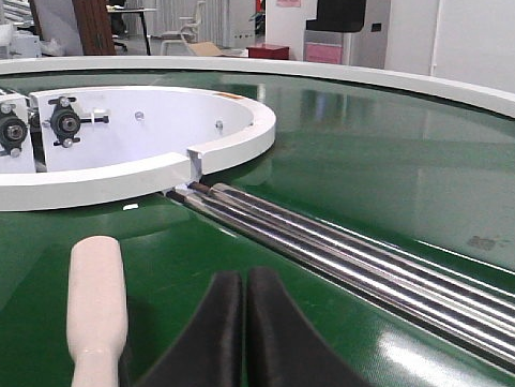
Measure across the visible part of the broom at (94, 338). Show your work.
True span: about 3.6 cm
Opposite edges: (66, 338), (125, 340)
Span in pixels = sqrt((125 - 66)^2 + (340 - 338)^2) = 59 px
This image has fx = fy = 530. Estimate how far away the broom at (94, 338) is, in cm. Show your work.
Distance = focal length * true span / span in pixels = 530 * 3.6 / 59 = 32.3 cm
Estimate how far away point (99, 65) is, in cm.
165.4
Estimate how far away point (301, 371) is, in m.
0.075
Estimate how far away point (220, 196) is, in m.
0.677
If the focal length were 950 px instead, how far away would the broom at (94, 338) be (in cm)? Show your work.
Distance = focal length * true span / span in pixels = 950 * 3.6 / 59 = 58.0 cm
